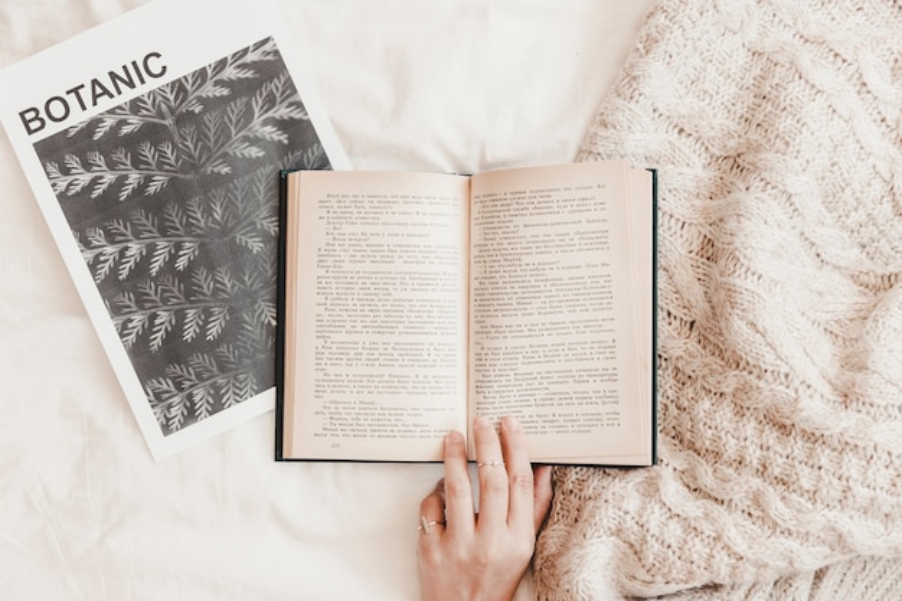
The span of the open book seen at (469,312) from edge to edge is 26.0 centimetres.
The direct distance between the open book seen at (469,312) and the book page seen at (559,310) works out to 6.4 centimetres.
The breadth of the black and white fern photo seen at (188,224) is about 15.0 centimetres.
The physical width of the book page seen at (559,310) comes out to 12.4 centimetres.
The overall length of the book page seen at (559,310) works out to 20.4 centimetres.
